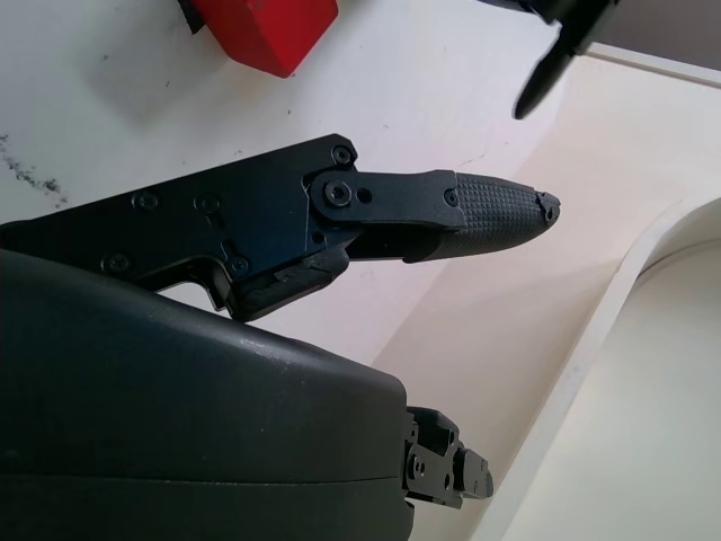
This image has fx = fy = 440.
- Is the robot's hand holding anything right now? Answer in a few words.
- No, nothing visible in its grip
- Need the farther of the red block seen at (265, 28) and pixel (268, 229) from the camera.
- the red block seen at (265, 28)
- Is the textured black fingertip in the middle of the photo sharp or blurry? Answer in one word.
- Sharp
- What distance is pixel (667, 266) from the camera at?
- 0.966 m
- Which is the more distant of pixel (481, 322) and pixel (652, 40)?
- pixel (652, 40)
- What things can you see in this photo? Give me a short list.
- Black robotic fingers, a red object, white surfaces
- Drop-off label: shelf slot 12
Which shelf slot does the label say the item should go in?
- The label says it should go in shelf slot 12.
